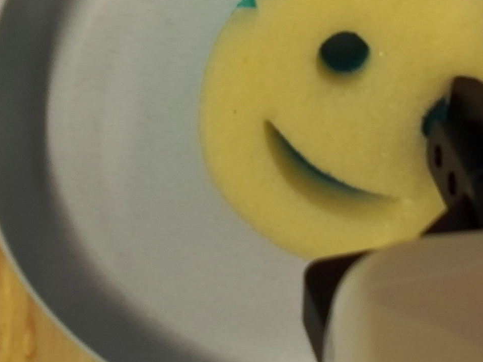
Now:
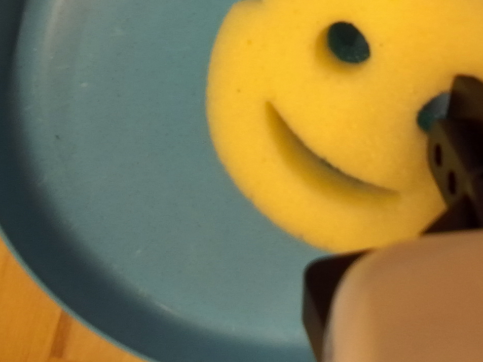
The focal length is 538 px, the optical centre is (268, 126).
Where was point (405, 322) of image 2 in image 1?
on the gripper
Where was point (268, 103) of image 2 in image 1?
moved
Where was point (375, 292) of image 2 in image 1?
on the gripper
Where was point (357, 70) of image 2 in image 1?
moved
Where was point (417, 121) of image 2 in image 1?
moved
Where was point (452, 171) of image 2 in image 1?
on the gripper
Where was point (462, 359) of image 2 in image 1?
on the gripper
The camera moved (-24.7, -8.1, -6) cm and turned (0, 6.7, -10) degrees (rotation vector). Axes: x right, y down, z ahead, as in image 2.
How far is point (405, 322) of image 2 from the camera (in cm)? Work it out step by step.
Same point in image 1: it moves with the camera, so can't triangulate
Depth by eye ≈ 6.7 cm
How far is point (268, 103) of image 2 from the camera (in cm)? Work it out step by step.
Same point in image 1: it moved, so can't triangulate
Depth by eye ≈ 16.4 cm
